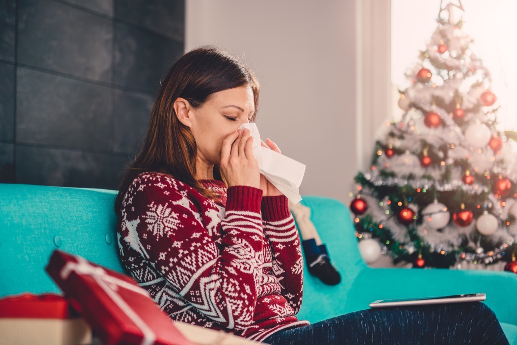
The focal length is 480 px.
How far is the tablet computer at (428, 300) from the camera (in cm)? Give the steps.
Edges: (369, 304), (486, 297)
Actual size ≈ 24.8 cm
Apparent size = √((486 - 369)² + (304 - 297)²) = 117 px
Depth = focal length · actual size / apparent size = 480 · 24.8 / 117 = 101.7 cm
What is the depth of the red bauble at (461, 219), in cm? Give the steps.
Edges: (452, 218), (473, 218)
Actual size ≈ 11.6 cm
Apparent size = 473 - 452 = 21 px
Depth = focal length · actual size / apparent size = 480 · 11.6 / 21 = 265.1 cm
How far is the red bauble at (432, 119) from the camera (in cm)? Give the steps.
Edges: (423, 120), (441, 120)
Actual size ≈ 10.4 cm
Apparent size = 441 - 423 = 18 px
Depth = focal length · actual size / apparent size = 480 · 10.4 / 18 = 277.3 cm
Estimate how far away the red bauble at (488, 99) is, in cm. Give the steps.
Edges: (480, 98), (496, 98)
Actual size ≈ 9.6 cm
Apparent size = 496 - 480 = 16 px
Depth = focal length · actual size / apparent size = 480 · 9.6 / 16 = 288.0 cm
